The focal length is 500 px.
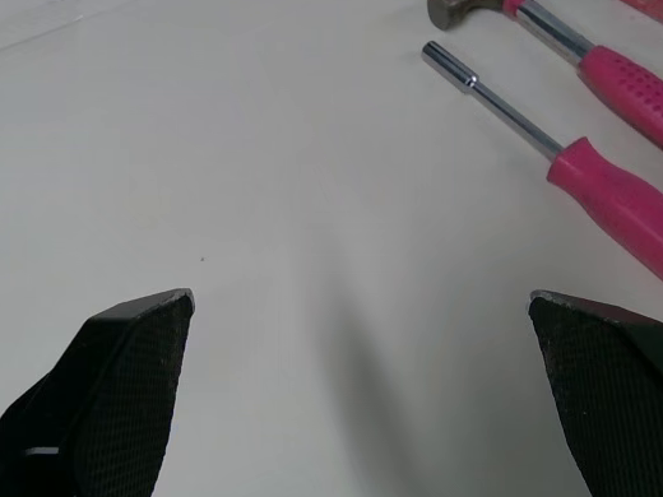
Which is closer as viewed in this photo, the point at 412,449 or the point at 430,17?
the point at 412,449

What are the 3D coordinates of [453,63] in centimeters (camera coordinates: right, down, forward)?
(5.8, -8.8, 24.1)

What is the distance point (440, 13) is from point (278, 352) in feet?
0.607

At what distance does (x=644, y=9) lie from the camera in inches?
9.81

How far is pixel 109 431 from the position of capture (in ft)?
0.200

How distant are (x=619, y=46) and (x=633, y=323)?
217mm

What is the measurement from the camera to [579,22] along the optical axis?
0.249 m

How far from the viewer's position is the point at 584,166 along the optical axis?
0.664 feet

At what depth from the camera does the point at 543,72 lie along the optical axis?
0.778ft

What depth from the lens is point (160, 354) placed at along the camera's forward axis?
8.1cm

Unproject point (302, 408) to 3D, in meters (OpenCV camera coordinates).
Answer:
(-0.010, 0.059, 0.182)

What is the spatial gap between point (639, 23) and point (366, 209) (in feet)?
0.535

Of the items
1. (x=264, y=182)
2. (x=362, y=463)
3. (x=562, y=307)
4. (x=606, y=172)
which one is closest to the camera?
(x=562, y=307)

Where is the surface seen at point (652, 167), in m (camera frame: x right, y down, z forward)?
(0.133, -0.033, 0.211)

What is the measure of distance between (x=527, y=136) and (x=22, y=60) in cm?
28.7

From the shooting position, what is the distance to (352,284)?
0.664ft

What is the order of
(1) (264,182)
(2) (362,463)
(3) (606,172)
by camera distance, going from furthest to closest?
(1) (264,182), (3) (606,172), (2) (362,463)

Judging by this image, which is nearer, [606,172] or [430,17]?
[606,172]

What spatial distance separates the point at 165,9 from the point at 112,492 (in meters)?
0.299

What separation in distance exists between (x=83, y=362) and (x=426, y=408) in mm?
139

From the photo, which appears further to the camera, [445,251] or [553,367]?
[445,251]

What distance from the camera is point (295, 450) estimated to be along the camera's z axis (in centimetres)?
17.5

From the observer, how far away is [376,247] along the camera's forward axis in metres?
0.208
